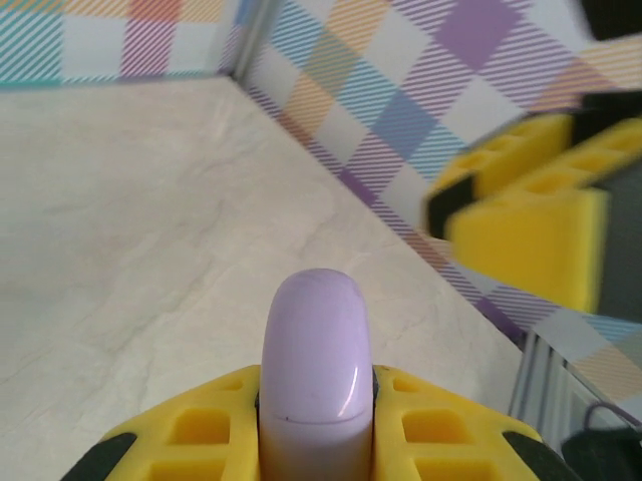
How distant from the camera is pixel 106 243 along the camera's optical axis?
398mm

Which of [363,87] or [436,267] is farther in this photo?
[436,267]

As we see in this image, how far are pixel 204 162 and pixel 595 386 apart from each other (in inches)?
28.46

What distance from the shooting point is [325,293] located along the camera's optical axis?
2.88 inches

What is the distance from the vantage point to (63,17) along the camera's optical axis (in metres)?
0.485

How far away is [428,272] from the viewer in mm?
642

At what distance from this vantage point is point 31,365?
0.299 m

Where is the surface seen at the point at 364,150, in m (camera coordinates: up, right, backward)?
(0.169, 0.091, -0.731)

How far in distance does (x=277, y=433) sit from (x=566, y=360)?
76.2 cm

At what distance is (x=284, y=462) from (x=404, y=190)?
0.686 metres

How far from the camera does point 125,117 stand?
0.534 m

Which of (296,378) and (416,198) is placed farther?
(416,198)

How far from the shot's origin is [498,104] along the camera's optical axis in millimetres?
585

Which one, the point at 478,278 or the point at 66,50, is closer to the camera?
the point at 66,50

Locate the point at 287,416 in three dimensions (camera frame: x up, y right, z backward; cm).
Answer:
(-2.7, -0.4, -6.2)

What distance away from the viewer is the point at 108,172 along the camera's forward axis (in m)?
0.457

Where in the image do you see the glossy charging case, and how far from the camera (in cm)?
(313, 351), 6.5 cm

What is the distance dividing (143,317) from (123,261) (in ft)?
0.217
